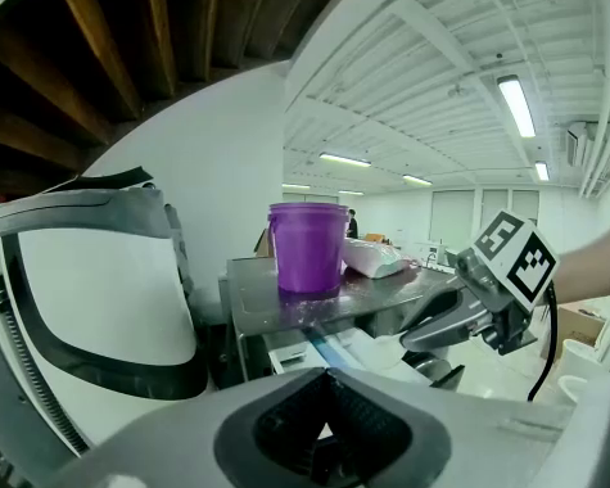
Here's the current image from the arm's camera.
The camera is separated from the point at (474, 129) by 83.3 in.
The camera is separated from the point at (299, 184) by 200.0 in.
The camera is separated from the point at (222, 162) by 57.9 in.
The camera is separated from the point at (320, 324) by 9.5 in.
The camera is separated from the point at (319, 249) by 13.8 in.
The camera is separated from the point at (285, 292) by 14.2 in.
